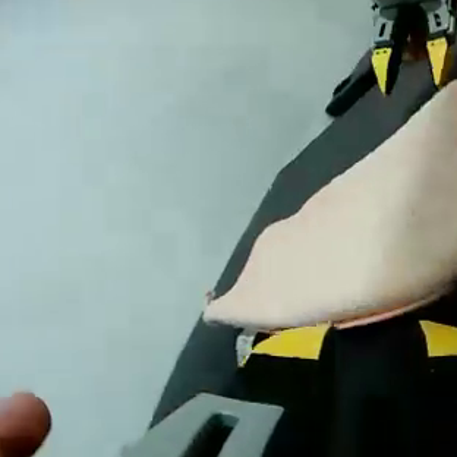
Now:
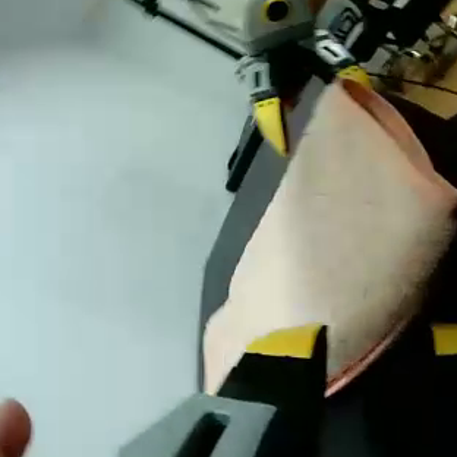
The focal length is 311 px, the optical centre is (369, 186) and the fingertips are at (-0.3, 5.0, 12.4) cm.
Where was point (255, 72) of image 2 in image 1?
[382, 23]
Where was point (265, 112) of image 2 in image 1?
[380, 59]
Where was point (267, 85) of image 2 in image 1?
[387, 36]
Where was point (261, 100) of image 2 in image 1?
[379, 48]
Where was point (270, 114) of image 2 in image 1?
[382, 61]
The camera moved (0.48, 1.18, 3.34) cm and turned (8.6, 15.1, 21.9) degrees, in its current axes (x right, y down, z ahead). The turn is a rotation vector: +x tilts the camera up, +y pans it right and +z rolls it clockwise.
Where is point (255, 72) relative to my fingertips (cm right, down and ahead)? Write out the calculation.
In image 1: (382, 23)
Lens distortion: too large to triangulate
Depth ≈ 27.6 cm
Right of the camera ≈ -11.2 cm
Down from the camera ≈ -11.2 cm
From the fingertips = (right, down, depth) - fingertips = (-11.2, -11.2, 27.6) - (-0.3, 5.0, 12.4) = (-10.9, -16.2, 15.2) cm
Between the fingers? no
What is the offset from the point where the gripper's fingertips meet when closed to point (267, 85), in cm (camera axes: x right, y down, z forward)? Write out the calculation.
In image 1: (387, 36)
Lens distortion: too large to triangulate
Depth ≈ 26.5 cm
Right of the camera ≈ -9.4 cm
Down from the camera ≈ -9.3 cm
From the fingertips = (right, down, depth) - fingertips = (-9.4, -9.3, 26.5) - (-0.3, 5.0, 12.4) = (-9.1, -14.3, 14.1) cm
Between the fingers? no
